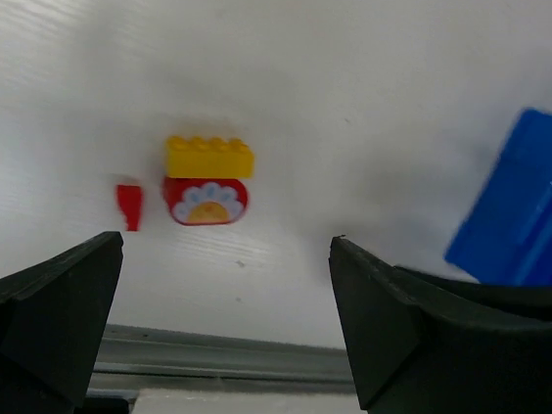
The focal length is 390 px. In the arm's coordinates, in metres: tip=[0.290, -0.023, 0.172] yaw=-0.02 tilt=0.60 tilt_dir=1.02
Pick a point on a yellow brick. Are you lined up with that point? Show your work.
Yellow brick: at (196, 158)
Spot straight below the gripper: (168, 156)
Offset right in the picture: about 0.020 m
Offset up in the picture: about -0.003 m
Picture right, in the arm's axes = (cos(yaw), sin(yaw)) = (cos(-0.02), sin(-0.02)) = (1.000, -0.020)
Picture up, in the arm's axes = (-sin(yaw), cos(yaw)) = (0.020, 1.000)
Move = offset right * picture right + offset up * picture up = 0.020 * (1.000, -0.020) + (-0.003) * (0.020, 1.000) = (0.020, -0.003) m
Goal = tip + move = (0.290, -0.023) + (0.020, -0.003) = (0.310, -0.026) m
Length of the move = sqrt(0.020^2 + (-0.003)^2) = 0.02022 m
Lined up (within 0.02 m)? 0.02022 >= 0.02, so no
